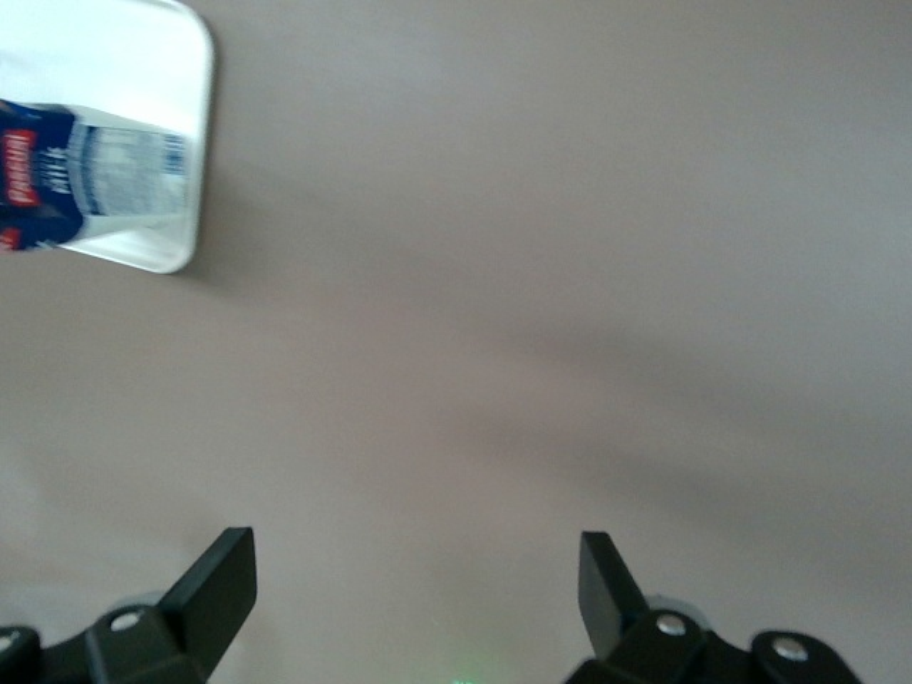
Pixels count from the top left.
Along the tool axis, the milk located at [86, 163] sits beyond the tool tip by 21.9 cm.
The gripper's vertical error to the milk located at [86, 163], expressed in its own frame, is 15.6 cm up.
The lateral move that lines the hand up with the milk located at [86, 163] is 23.4 cm left.
